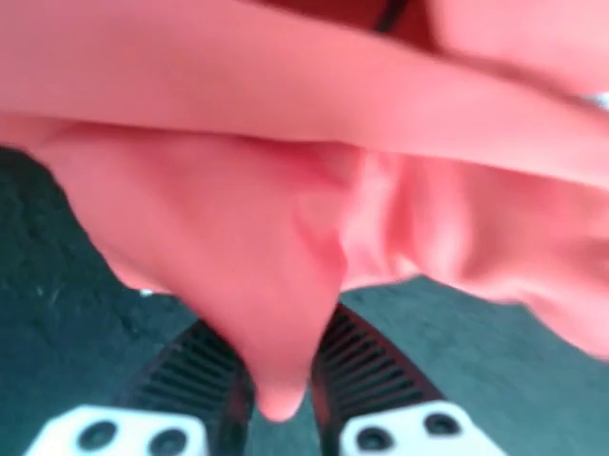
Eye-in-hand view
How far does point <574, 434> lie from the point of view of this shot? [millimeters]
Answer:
Roughly 168 millimeters
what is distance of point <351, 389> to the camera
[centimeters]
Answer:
Roughly 8.8 centimeters
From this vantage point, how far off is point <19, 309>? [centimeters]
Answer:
Roughly 14.9 centimeters
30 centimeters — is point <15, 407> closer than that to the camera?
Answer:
Yes
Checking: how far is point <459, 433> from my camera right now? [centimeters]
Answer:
Roughly 7.6 centimeters
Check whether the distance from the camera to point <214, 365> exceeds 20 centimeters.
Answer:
No
